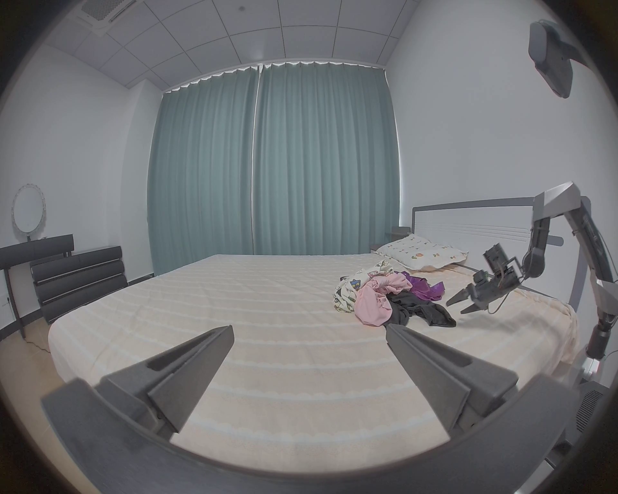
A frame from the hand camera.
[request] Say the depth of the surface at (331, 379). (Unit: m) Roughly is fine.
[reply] The surface at (331, 379) sits about 0.27 m away.
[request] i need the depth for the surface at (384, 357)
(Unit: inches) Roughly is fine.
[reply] Estimated at 12 in.
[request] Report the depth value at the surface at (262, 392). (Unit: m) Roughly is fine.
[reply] The surface at (262, 392) sits about 0.23 m away.
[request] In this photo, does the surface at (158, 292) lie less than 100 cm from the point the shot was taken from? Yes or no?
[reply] yes
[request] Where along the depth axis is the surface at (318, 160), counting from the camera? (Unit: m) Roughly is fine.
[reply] About 1.71 m from the camera.
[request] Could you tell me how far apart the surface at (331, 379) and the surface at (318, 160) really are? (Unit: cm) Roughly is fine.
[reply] That's roughly 188 cm.
